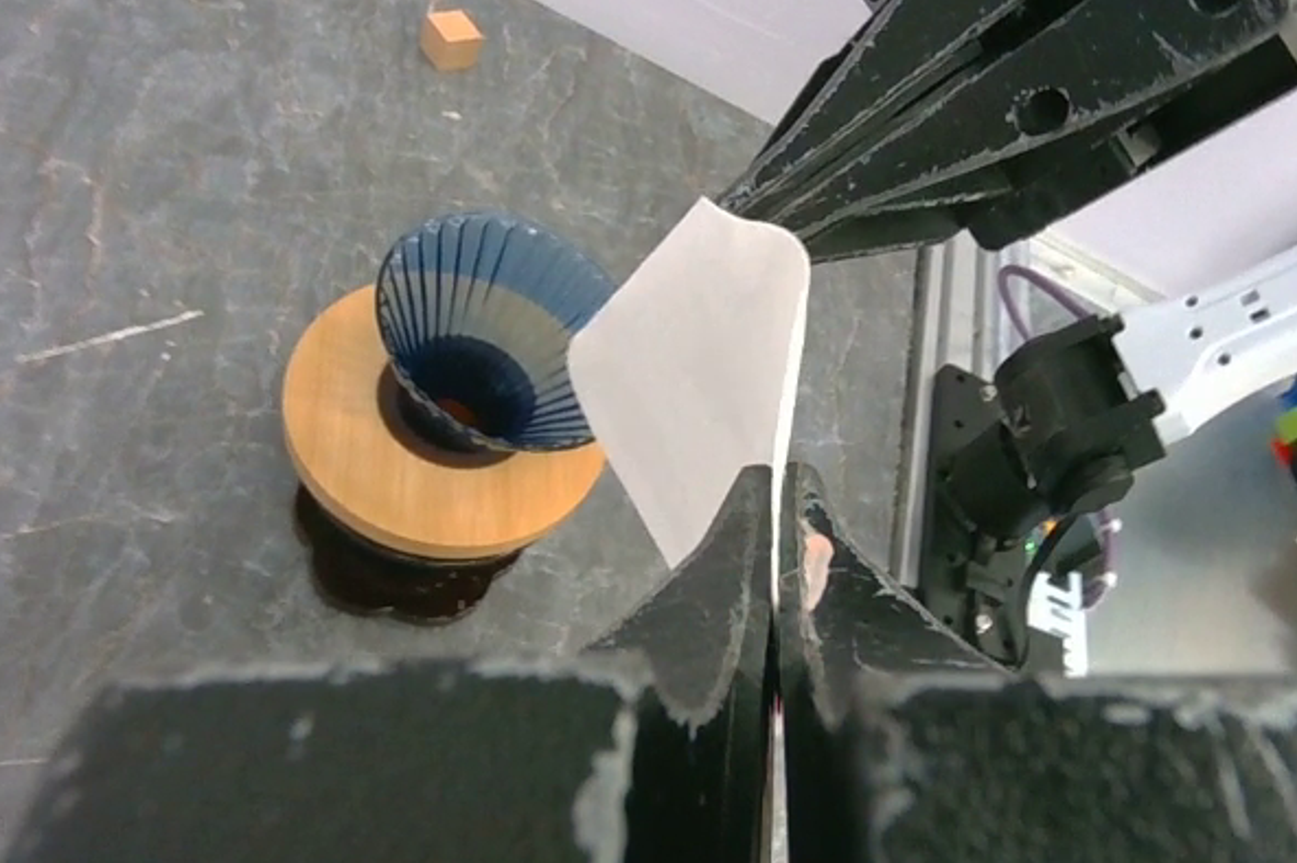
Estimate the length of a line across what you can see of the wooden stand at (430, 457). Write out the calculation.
Real size ≈ 10.7 cm
Edge pixels: (290, 361), (539, 533)
Size in the image = √((539 - 290)² + (533 - 361)²) = 303 px
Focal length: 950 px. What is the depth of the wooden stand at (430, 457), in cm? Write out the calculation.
Distance = focal length × real size / size in the image = 950 × 10.7 / 303 = 33.5 cm
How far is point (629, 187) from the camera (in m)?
0.607
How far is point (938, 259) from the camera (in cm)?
71.5
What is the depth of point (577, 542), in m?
0.455
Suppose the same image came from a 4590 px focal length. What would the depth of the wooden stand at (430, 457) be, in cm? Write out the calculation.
Distance = focal length × real size / size in the image = 4590 × 10.7 / 303 = 162.1 cm
